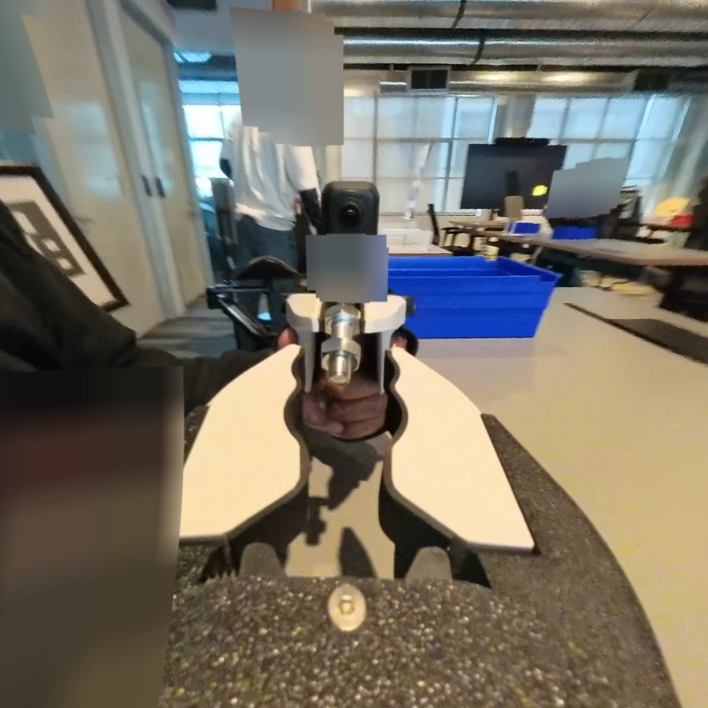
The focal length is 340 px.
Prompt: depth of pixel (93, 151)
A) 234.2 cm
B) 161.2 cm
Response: A

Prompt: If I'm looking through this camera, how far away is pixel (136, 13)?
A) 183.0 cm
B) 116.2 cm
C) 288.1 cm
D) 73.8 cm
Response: C

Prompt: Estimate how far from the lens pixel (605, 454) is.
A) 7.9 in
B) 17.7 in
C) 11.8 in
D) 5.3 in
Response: C

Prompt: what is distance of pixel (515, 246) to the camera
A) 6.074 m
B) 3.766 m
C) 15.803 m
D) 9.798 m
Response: B

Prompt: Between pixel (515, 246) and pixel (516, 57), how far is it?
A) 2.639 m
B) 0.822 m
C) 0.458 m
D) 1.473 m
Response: A

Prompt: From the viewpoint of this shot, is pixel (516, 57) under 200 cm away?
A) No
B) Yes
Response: A

